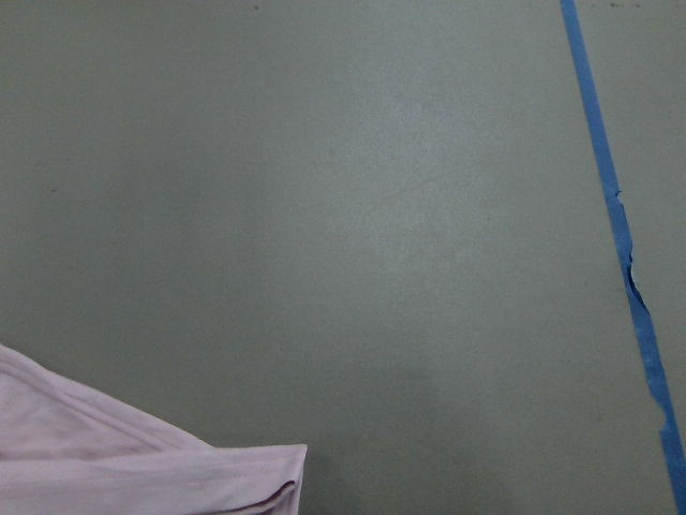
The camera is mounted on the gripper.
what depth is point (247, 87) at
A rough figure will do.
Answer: 32 centimeters
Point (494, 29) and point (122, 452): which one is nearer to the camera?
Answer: point (122, 452)
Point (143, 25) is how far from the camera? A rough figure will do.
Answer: 33 centimeters
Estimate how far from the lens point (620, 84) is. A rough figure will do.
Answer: 32 centimeters
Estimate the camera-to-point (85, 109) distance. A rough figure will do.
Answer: 31 centimeters
